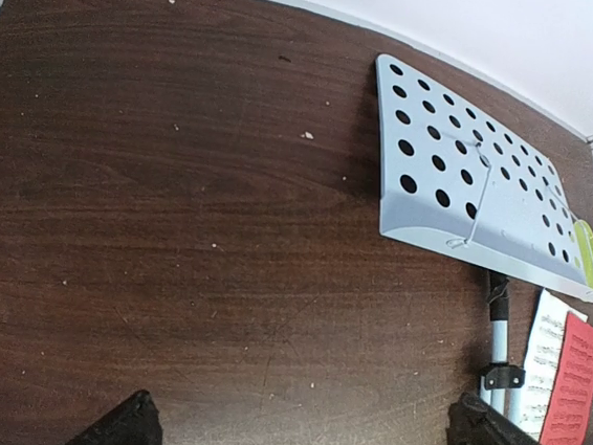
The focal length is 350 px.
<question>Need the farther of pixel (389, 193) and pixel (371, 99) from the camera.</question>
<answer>pixel (371, 99)</answer>
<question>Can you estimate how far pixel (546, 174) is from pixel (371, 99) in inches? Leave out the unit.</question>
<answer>13.3</answer>
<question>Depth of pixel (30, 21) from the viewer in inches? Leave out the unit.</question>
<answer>10.1</answer>
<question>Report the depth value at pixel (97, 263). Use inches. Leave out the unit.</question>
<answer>9.9</answer>
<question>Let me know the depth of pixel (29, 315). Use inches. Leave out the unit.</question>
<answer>8.7</answer>
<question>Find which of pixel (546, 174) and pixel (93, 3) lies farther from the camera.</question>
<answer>pixel (546, 174)</answer>
